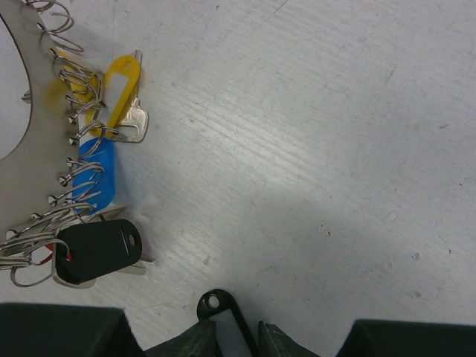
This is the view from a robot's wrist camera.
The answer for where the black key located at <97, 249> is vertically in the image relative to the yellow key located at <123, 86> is down.
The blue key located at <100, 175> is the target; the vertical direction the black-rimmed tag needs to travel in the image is up.
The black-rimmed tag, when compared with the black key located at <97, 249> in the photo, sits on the right.
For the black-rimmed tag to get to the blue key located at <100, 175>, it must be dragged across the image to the left.
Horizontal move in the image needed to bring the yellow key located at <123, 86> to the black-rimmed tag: right.
